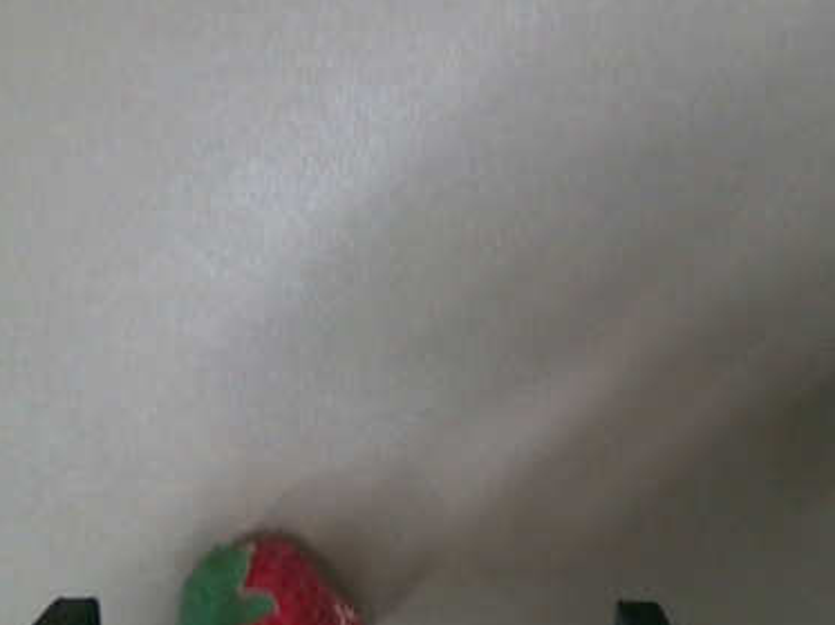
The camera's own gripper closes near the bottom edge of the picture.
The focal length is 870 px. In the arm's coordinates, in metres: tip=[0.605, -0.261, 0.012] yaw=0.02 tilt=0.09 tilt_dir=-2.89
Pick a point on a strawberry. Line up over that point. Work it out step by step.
Strawberry: pixel (265, 623)
Spot straight below the gripper: (373, 577)
Offset right in the picture ≈ -0.020 m
Offset up in the picture ≈ -0.003 m
Picture right, in the arm's axes = (cos(yaw), sin(yaw)) = (cos(0.02), sin(0.02)) = (1.000, 0.020)
Picture up, in the arm's axes = (-sin(yaw), cos(yaw)) = (-0.020, 1.000)
Move = offset right * picture right + offset up * picture up = -0.020 * (1.000, 0.020) + (-0.003) * (-0.020, 1.000) = (-0.020, -0.003) m
Goal = tip + move = (0.605, -0.261) + (-0.020, -0.003) = (0.585, -0.264) m
Distance to move = sqrt((-0.020)^2 + (-0.003)^2) = 0.02022 m
Lined up before the move (within 0.02 m)? 0.02022 >= 0.02, so no
